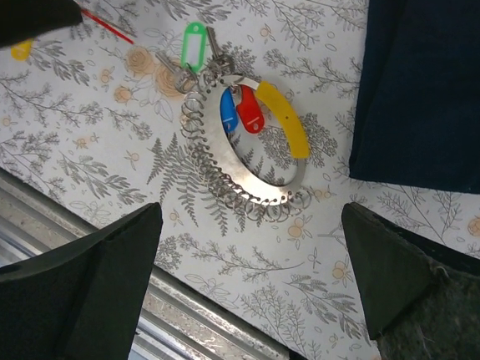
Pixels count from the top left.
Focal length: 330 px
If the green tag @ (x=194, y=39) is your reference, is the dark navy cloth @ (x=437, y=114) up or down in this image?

down

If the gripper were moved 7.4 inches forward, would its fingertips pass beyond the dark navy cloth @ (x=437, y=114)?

yes

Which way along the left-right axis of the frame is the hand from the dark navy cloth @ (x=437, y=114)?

left

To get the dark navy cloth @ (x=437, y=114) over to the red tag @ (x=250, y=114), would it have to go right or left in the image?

left

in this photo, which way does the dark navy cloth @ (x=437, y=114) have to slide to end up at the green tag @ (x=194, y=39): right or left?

left

